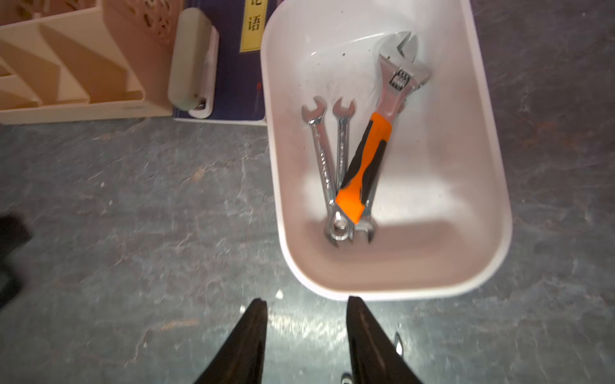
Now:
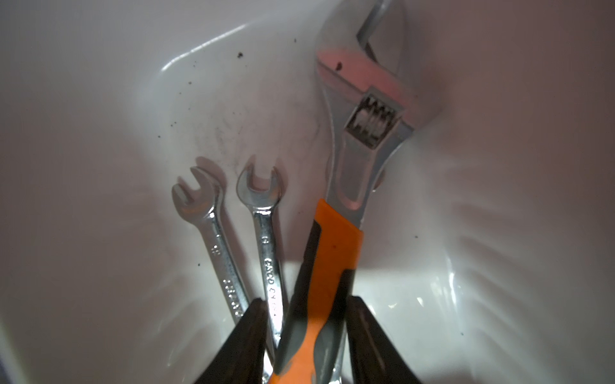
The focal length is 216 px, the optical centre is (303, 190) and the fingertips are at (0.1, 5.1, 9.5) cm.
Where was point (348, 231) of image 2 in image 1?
[385, 123]
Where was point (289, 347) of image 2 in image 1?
[350, 175]
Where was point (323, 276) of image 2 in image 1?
[371, 142]
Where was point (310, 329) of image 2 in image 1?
[362, 167]
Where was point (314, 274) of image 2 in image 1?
[367, 141]
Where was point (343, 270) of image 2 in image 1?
[381, 140]
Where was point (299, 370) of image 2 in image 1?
[353, 186]
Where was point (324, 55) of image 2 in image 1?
[383, 52]
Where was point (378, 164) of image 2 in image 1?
[401, 98]
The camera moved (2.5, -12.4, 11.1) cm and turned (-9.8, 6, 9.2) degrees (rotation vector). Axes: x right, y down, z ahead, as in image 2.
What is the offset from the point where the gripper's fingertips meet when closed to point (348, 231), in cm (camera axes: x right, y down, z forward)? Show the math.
Same point in image 1: (385, 123)
Lens distortion: small, but non-square pixels can throw off triangulation
Depth ≈ 9.2 cm
Right of the camera = (x - centre x) × depth / focal length = (348 - 303) × 9.2 / 216 = 1.9 cm
Down from the camera = (y - centre y) × depth / focal length = (231 - 190) × 9.2 / 216 = 1.7 cm
Offset = (right, down, depth) - fingertips = (1.9, 1.7, 9.2) - (0.1, 5.1, 9.5) = (1.8, -3.4, -0.3) cm
Between the fingers? no
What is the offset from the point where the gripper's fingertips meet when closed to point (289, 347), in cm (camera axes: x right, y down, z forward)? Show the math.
Same point in image 1: (350, 175)
Lens distortion: small
With the camera's turn undone = (350, 175) rotated by (9.8, -6, -9.2) degrees = (322, 132)
Parallax in y = 132 - 347 = -215 px
Pixels from centre = 132 - 190 = -58 px
Depth = (focal length × move down - pixels from centre × move ahead) / parallax = (216 × (-12.4) - (-58) × 11.1) / (-215) = (-2678.4 - (-643.8)) / (-215) = -2034.6 / (-215) = 9.5 cm
Right of the camera ≈ -0.6 cm
Down from the camera ≈ 6.5 cm
Offset = (right, down, depth) - fingertips = (-0.6, 6.5, 9.5) - (0.1, 5.1, 9.5) = (-0.7, 1.4, 0.0) cm
Between the fingers? maybe
